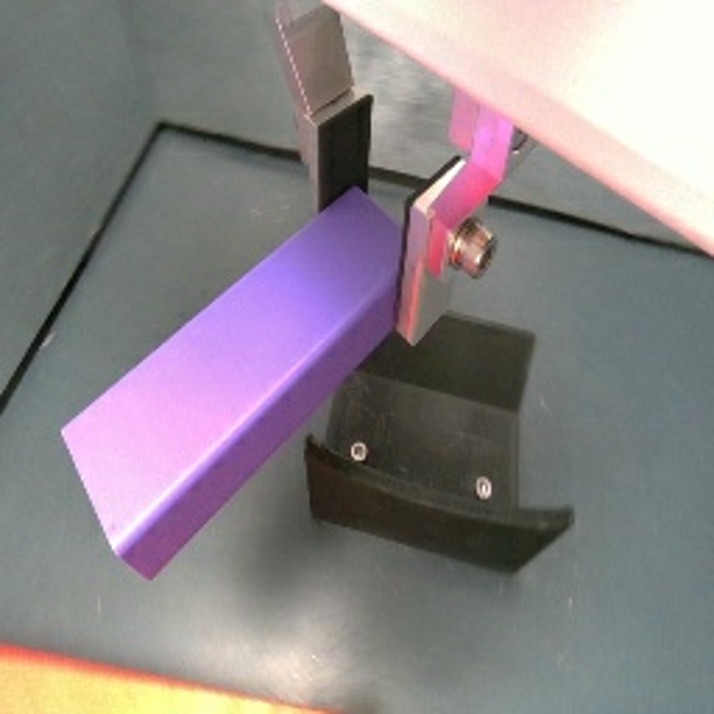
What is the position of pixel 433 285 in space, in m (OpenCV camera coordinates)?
(0.029, -0.019, 0.147)

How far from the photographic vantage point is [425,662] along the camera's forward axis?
0.756 feet

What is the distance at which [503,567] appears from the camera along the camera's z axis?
243 millimetres

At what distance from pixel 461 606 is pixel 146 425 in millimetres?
191

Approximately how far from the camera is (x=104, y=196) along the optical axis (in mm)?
342

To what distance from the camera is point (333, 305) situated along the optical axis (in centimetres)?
14.4

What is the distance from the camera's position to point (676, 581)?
251mm

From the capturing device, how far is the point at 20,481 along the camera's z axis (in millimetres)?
262

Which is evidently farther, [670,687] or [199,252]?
[199,252]

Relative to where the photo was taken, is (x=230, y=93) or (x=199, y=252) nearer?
(x=199, y=252)

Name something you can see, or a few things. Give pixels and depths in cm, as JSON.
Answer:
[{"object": "black fixture", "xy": [425, 461], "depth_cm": 26.8}]

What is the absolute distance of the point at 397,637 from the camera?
235 mm

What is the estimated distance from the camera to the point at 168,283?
1.072ft

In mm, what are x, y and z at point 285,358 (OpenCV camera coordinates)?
(-19, 0, 136)

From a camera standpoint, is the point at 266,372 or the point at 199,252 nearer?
the point at 266,372

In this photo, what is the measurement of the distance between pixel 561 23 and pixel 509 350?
228 mm

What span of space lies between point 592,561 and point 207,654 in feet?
0.72

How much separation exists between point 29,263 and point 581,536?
38.4cm
